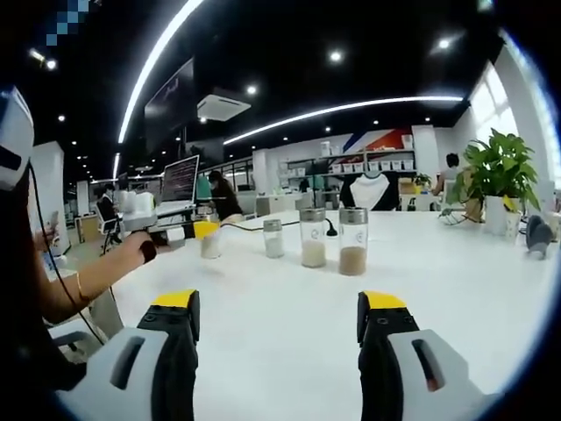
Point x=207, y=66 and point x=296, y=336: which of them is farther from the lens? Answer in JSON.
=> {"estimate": "point x=207, y=66"}
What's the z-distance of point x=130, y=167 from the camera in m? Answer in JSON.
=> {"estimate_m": 4.55}
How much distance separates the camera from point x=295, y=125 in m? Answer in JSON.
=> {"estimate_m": 5.26}
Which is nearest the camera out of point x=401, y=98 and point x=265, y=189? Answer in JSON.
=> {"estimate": "point x=401, y=98"}
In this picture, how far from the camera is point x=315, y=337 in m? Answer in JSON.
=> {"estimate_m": 0.17}
